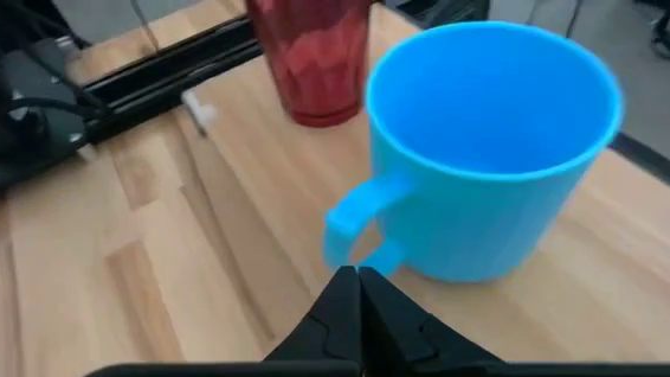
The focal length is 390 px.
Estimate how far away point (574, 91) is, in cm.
14.6
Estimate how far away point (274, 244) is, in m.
0.276
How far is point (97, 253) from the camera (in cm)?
29.1
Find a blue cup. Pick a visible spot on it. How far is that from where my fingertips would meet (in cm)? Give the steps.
Where the fingertips would meet: at (363, 281), depth ≈ 10.9 cm
Blue cup: at (496, 100), depth ≈ 17.7 cm
Ahead = object depth − fingertip depth = 17.7 − 10.9 = 6.8 cm
Right of the fingertips ≈ 6.8 cm
Down from the fingertips ≈ -7.2 cm
Total distance = √(ahead² + right² + down²) = √(6.8² + 6.8² + (-7.2)²) = 12.0 cm
